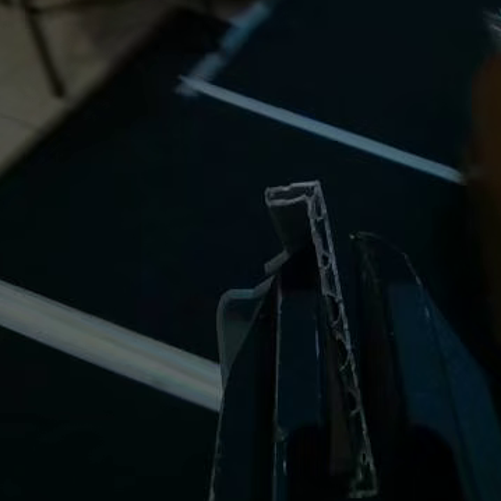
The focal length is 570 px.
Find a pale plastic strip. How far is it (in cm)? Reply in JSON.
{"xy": [87, 338], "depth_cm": 84.5}
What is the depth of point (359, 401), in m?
0.08
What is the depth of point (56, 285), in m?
0.91
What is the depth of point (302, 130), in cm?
124.0
